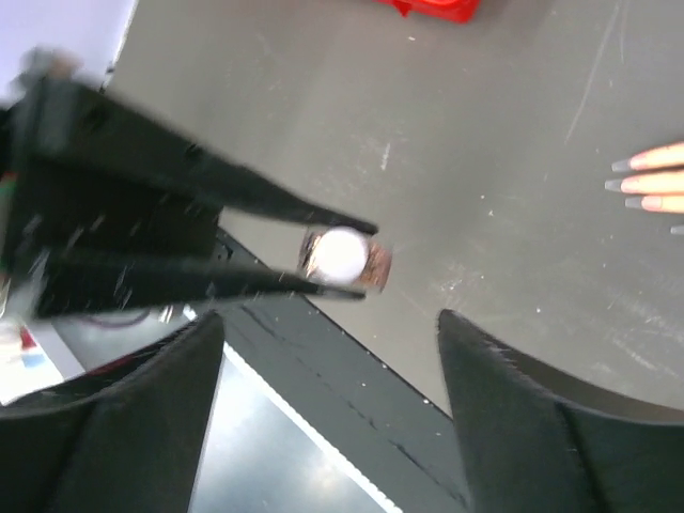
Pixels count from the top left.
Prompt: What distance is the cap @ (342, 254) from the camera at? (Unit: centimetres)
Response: 14.8

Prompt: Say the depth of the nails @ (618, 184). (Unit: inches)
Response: 13.1

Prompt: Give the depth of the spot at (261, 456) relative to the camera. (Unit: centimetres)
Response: 51.0

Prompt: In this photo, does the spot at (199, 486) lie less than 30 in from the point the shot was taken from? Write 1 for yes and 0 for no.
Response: 1

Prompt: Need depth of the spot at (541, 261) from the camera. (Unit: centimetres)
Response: 36.2

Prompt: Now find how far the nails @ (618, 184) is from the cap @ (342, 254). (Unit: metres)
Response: 0.294

